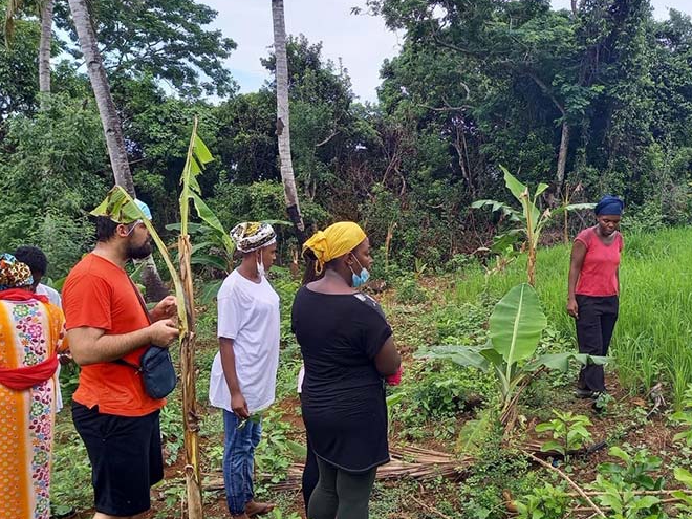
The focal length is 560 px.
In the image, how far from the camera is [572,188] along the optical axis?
12.2 metres

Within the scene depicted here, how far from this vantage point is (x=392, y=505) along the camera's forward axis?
2.95 metres

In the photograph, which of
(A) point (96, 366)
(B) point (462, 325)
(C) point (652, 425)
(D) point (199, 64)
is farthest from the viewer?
(D) point (199, 64)

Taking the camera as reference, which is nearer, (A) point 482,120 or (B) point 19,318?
(B) point 19,318

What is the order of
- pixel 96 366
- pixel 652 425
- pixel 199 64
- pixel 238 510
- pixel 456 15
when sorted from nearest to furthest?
pixel 96 366 → pixel 238 510 → pixel 652 425 → pixel 456 15 → pixel 199 64

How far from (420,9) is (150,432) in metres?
12.1

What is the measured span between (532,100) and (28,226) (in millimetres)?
10560

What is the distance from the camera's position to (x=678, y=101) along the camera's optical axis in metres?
14.3

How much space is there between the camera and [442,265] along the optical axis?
459 inches

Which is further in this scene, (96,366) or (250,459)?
(250,459)

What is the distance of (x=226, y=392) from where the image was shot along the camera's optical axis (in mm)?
2910

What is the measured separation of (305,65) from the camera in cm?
1340

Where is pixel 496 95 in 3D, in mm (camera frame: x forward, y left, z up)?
(13026, -3577, 3877)

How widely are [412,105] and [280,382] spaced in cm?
1032

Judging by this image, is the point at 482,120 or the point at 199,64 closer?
the point at 482,120

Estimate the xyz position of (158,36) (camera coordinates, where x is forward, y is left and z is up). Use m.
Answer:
(18.54, 5.98, 7.18)

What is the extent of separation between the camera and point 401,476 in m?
3.28

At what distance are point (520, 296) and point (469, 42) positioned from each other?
10381 millimetres

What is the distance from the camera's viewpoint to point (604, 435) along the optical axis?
3.55m

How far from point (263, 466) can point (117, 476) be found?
1419 millimetres

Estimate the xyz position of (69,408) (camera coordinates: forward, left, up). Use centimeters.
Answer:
(553, 265, -144)

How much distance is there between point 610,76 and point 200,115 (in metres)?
9.18

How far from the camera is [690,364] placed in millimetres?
3951
